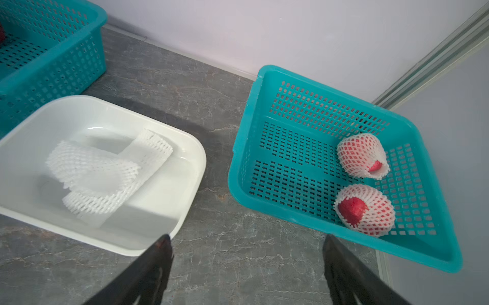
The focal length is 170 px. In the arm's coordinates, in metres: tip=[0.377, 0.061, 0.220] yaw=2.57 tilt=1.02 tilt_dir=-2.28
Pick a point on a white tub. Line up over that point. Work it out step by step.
White tub: pixel (164, 206)
Going straight down, the gripper lands at: (217, 254)
Gap right in the image: about -0.092 m
Gap up in the image: about 0.061 m
Image right, in the arm's axes = (cos(yaw), sin(yaw)) = (cos(2.57), sin(2.57)) = (-0.841, 0.541)
Image up, in the arm's axes = (-sin(yaw), cos(yaw)) = (-0.541, -0.841)
Move = gap right * image right + gap up * image up = -0.092 * (-0.841, 0.541) + 0.061 * (-0.541, -0.841) = (0.044, -0.101) m
Target = tip + move = (0.377, 0.061) + (0.044, -0.101) = (0.421, -0.040) m
Distance to move = sqrt(0.044^2 + (-0.101)^2) = 0.110 m
Lined up before moving (within 0.02 m)? 0.110 >= 0.02, so no
